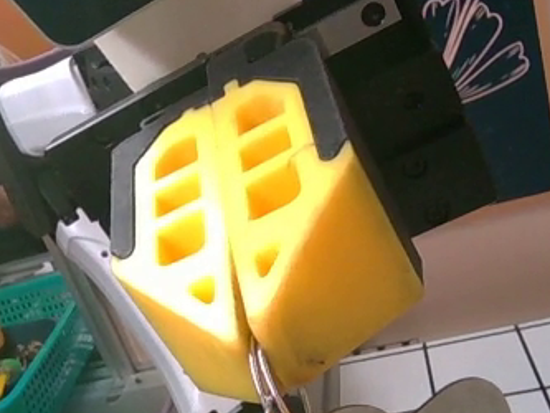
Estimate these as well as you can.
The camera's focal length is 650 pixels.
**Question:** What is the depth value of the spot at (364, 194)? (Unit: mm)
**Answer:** 114 millimetres.

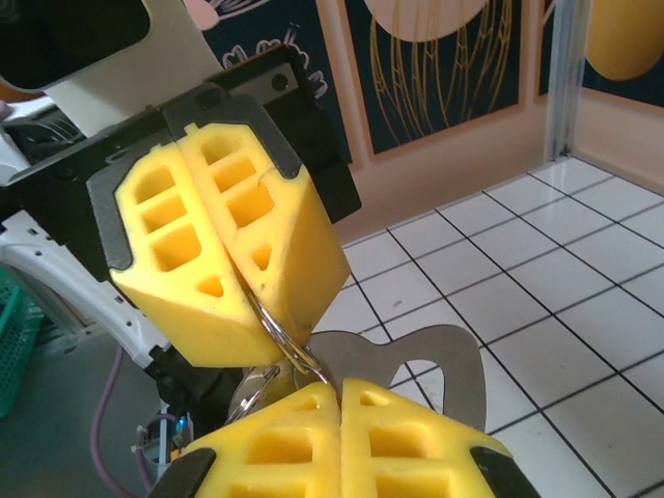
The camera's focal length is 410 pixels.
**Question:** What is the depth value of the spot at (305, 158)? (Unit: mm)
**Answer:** 152 millimetres.

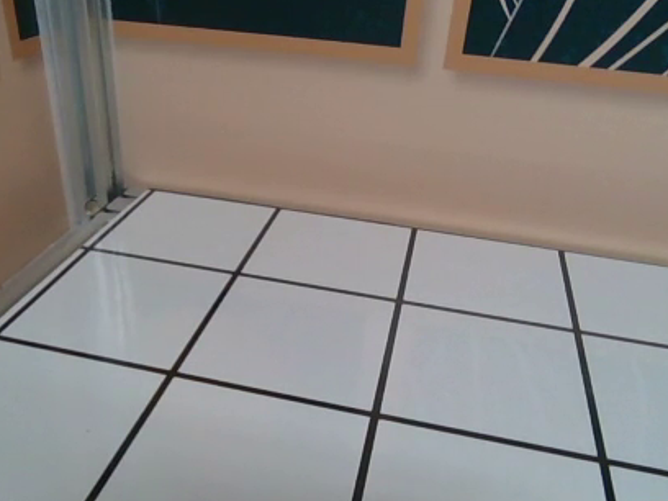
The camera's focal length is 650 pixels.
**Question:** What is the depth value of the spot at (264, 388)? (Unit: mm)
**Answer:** 305 millimetres.

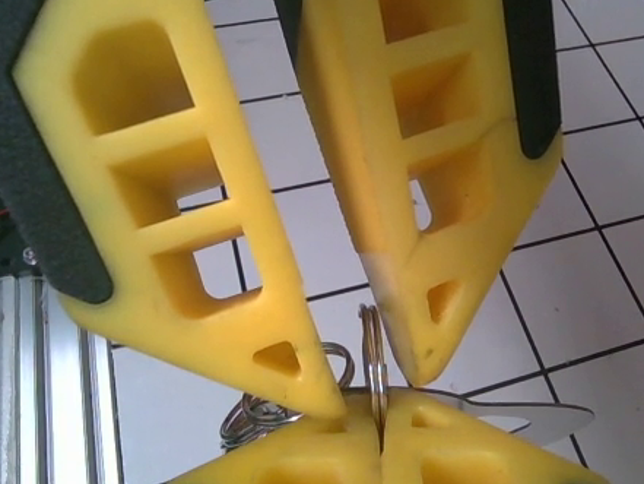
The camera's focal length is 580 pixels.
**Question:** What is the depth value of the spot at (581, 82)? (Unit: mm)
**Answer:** 553 millimetres.

